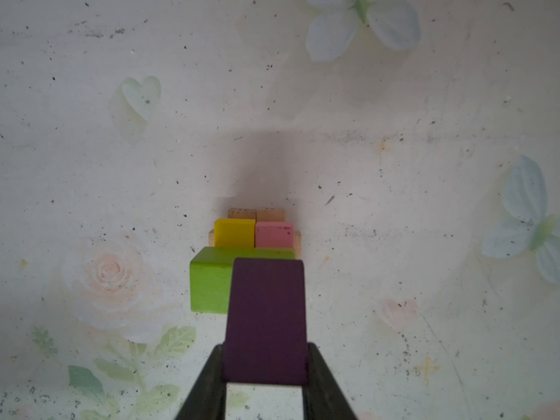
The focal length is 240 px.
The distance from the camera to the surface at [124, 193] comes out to twenty-one centimetres.
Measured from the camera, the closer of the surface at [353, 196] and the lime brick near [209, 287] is the lime brick near [209, 287].
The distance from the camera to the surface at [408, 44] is twenty centimetres.
